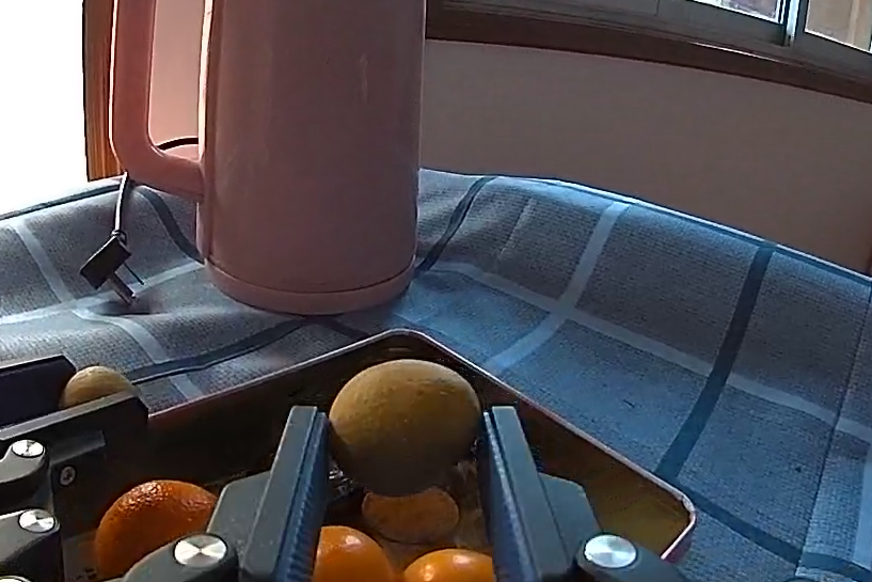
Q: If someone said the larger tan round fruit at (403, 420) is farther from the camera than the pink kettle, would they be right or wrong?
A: wrong
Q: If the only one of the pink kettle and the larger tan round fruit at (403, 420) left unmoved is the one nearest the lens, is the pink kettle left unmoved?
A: no
